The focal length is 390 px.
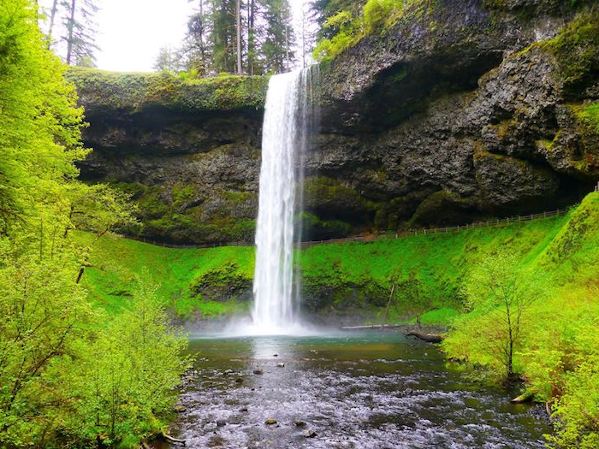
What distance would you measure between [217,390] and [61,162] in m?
10.5

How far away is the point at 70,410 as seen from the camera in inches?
251

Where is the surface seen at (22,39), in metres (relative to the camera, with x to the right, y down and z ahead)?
(-6.39, -4.26, 8.63)

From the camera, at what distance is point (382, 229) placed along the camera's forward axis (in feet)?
140

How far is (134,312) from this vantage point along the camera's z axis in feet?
31.7

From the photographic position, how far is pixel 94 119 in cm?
4004

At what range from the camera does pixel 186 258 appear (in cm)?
4261

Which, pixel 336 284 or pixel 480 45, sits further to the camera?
pixel 336 284

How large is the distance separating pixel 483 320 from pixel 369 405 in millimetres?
5300

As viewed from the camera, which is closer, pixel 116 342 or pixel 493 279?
pixel 116 342

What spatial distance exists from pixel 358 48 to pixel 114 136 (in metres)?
27.3

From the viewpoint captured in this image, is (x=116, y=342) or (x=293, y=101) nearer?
(x=116, y=342)

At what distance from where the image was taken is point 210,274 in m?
38.4

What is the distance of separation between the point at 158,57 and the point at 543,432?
67884 millimetres

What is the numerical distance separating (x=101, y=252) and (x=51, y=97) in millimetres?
7612

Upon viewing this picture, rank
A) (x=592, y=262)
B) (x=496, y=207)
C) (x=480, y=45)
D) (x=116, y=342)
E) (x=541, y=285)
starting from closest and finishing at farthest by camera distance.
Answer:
(x=116, y=342), (x=541, y=285), (x=592, y=262), (x=480, y=45), (x=496, y=207)

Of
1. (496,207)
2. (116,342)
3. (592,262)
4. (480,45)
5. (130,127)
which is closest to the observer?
(116,342)

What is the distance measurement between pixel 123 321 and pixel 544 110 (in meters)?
29.7

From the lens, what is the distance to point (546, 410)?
1008 cm

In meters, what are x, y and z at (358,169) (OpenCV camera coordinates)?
(6.18, -5.74, 40.60)

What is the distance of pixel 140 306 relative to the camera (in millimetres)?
9547

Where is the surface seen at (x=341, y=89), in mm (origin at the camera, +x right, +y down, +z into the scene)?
(3703, -12204, 34931)

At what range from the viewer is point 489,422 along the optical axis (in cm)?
961
